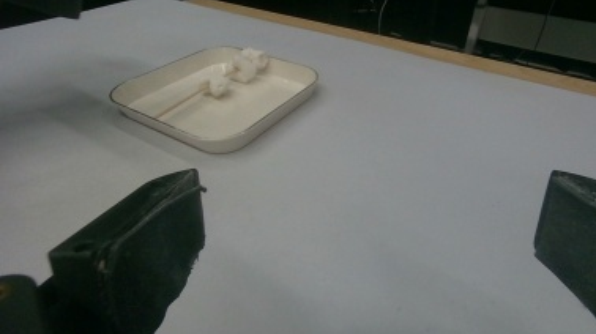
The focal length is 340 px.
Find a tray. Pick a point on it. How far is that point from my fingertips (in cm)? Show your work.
Where the fingertips would meet: pixel (360, 190), depth ~ 11.2 cm
Tray: pixel (260, 123), depth ~ 27.2 cm
Forward = object depth - fingertip depth = 27.2 - 11.2 = 16.0 cm
Right of the fingertips ~ -6.6 cm
Down from the fingertips ~ -4.1 cm
Distance = sqrt(forward**2 + right**2 + down**2) = sqrt(16.0**2 + (-6.6)**2 + (-4.1)**2) = 17.8 cm
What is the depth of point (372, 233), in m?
0.211
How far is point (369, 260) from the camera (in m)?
0.196
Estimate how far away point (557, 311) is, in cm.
17.5
